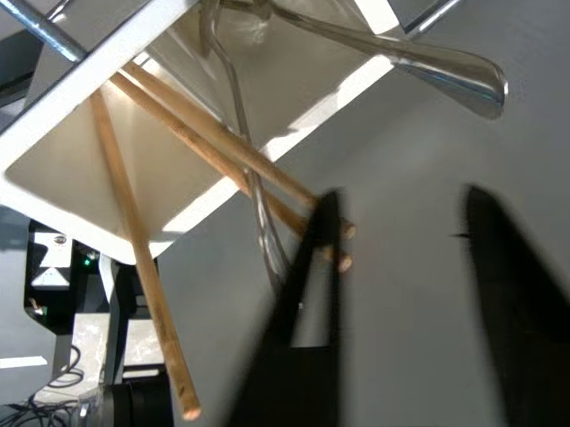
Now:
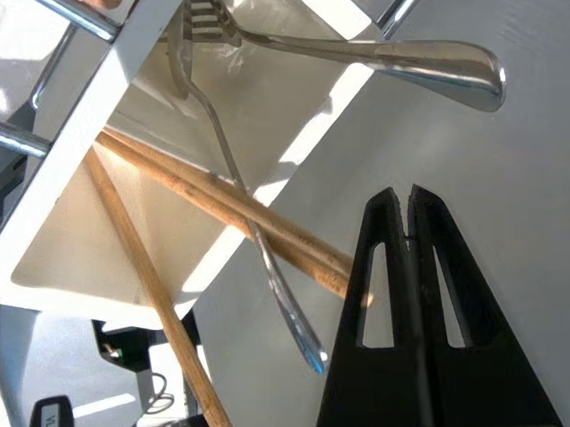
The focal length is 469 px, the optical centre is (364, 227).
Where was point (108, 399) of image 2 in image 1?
[18, 358]
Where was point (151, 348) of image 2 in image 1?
[78, 315]
